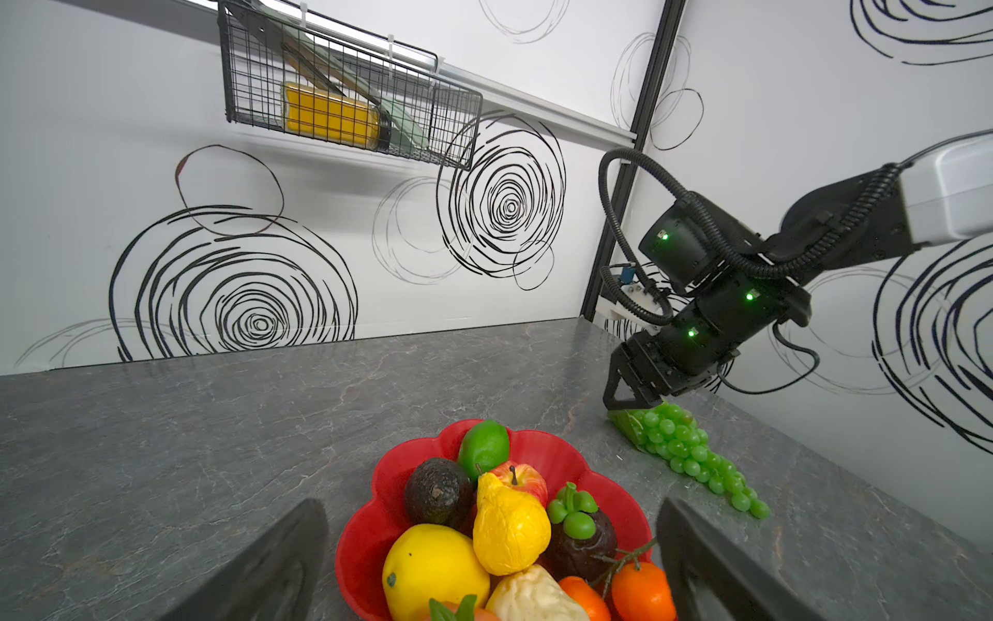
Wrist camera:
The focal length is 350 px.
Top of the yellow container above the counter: 329 millimeters.
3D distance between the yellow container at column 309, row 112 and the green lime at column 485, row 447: 362 millimeters.
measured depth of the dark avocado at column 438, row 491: 269 millimeters.
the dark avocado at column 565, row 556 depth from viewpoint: 277 millimeters.
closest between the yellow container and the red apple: The red apple.
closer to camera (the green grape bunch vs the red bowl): The red bowl.
